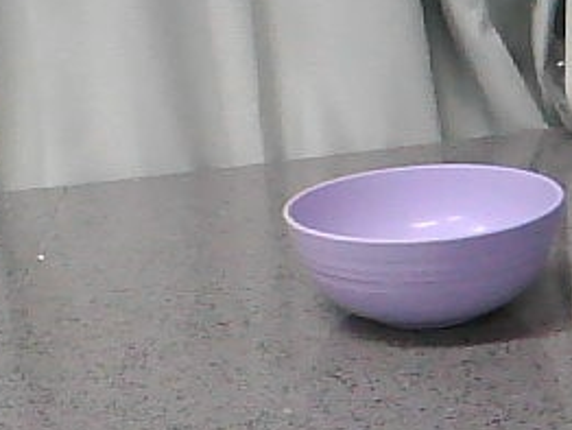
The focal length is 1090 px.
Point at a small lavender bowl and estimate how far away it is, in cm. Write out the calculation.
Location: (418, 247)
Endpoints: (295, 245), (551, 245)
Apparent size = 551 - 295 = 256 px
Physical size ≈ 11.6 cm
Distance = focal length * physical size / apparent size = 1090 * 11.6 / 256 = 49.4 cm
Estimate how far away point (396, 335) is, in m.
0.527
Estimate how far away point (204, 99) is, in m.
0.876
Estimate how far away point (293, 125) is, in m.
0.927
